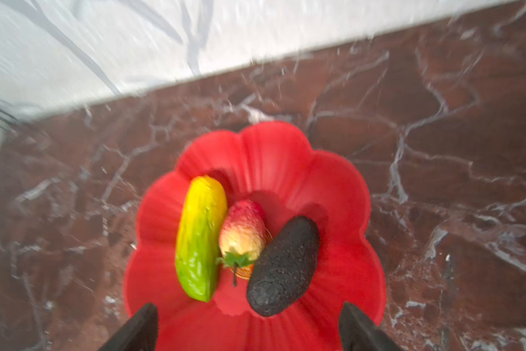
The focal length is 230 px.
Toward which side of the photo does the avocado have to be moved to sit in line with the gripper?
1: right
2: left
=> 2
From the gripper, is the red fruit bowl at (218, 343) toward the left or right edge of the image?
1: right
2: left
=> 2
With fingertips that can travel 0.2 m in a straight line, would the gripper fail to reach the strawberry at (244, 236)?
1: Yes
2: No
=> 2
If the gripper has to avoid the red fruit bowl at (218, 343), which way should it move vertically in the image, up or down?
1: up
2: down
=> 1
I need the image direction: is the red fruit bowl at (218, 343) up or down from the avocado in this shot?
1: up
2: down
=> 2
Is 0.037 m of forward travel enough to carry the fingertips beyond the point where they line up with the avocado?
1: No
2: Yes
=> 1
